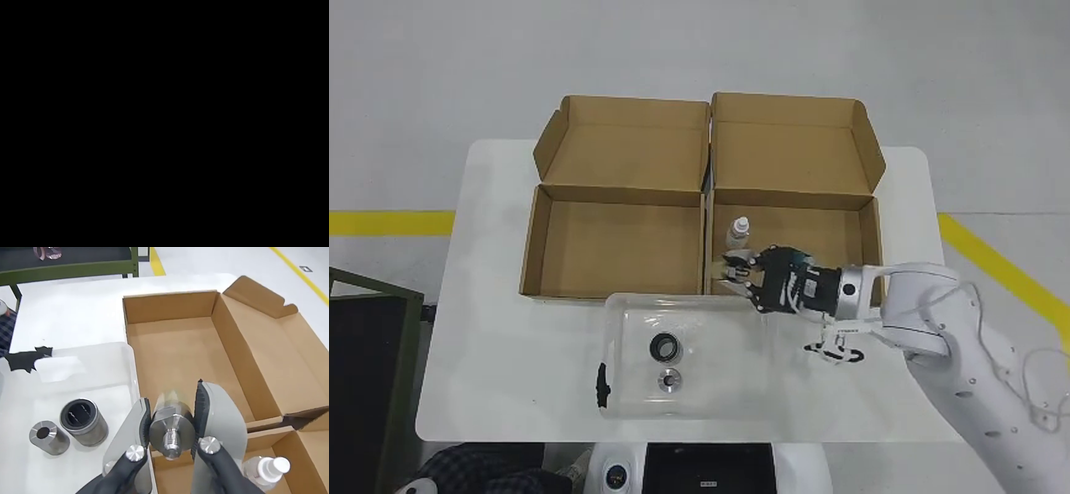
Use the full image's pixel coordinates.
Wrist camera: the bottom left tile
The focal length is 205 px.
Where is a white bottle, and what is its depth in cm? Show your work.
Location: (267, 471)
Edge pixels: (255, 457), (279, 480)
Size in pixels = √((279 − 255)² + (480 − 457)²) = 33 px
Physical size ≈ 3.4 cm
Depth = focal length × physical size / size in pixels = 205 × 3.4 / 33 = 21.1 cm
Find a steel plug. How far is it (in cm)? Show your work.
Location: (47, 438)
Edge pixels: (33, 427), (67, 449)
Size in pixels = √((67 − 33)² + (449 − 427)²) = 40 px
Physical size ≈ 5.9 cm
Depth = focal length × physical size / size in pixels = 205 × 5.9 / 40 = 30.2 cm
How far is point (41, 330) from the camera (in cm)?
45.2
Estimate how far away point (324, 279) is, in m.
2.038
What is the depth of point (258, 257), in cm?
208.6
